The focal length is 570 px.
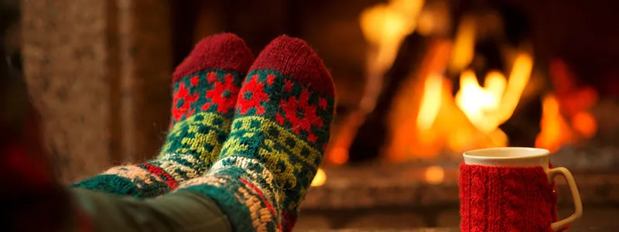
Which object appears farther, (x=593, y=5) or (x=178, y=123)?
(x=593, y=5)

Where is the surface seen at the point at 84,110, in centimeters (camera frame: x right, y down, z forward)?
(-45, -1, 114)

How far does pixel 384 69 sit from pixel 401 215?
1.21 ft

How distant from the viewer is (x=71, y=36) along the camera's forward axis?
3.73ft

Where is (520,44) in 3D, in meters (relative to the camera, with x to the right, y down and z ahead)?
(0.50, -0.17, 1.35)

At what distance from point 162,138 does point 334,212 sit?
1.24ft

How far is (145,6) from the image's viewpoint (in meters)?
1.16

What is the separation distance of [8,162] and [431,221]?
975 millimetres

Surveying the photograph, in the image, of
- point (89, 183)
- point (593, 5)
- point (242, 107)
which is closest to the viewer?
point (89, 183)

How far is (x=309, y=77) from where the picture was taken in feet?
2.56

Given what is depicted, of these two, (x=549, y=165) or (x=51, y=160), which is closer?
(x=51, y=160)

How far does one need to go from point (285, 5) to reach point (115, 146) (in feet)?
1.74

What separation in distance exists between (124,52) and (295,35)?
0.44 metres

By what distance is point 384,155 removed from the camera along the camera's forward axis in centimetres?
137

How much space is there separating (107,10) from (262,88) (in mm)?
522

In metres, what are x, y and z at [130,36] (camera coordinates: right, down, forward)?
(-0.36, -0.16, 1.13)

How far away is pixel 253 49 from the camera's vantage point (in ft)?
4.53

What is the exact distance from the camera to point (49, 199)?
0.28 meters

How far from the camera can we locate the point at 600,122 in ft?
4.50

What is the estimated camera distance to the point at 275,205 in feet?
1.92

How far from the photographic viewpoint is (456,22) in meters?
1.35

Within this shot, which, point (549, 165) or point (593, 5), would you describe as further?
point (593, 5)

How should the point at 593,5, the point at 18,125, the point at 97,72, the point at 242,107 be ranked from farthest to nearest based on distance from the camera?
1. the point at 593,5
2. the point at 97,72
3. the point at 242,107
4. the point at 18,125
